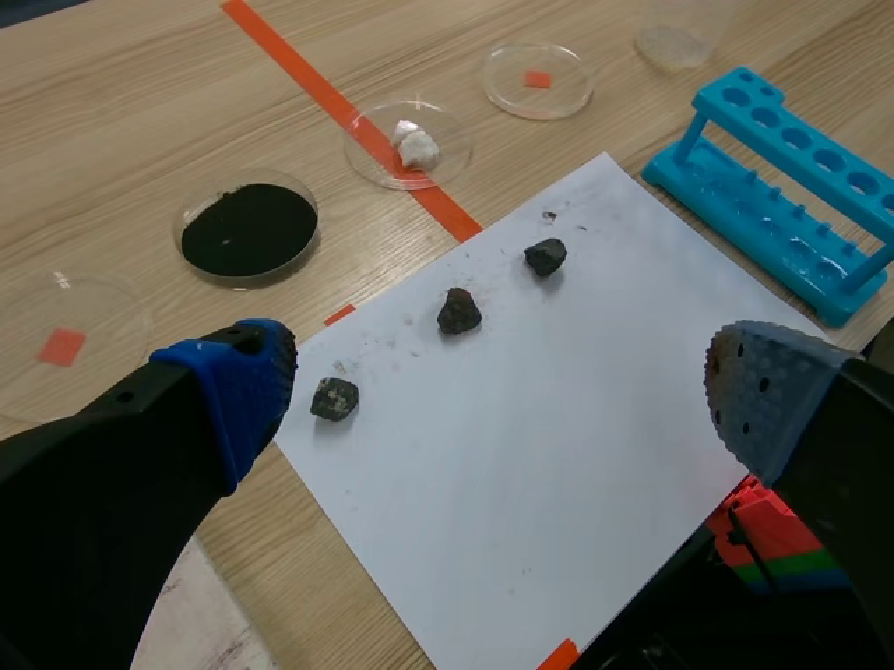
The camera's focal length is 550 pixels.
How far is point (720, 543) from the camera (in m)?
0.277
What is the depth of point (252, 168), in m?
0.374
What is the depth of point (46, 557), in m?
0.061
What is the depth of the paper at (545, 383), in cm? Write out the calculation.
True size ~ 21.1 cm
Opposite edges: (451, 252), (669, 556)
Apparent size = sqrt((669 - 451)**2 + (556 - 252)**2) = 374 px
Depth = focal length * true size / apparent size = 550 * 21.1 / 374 = 31.0 cm
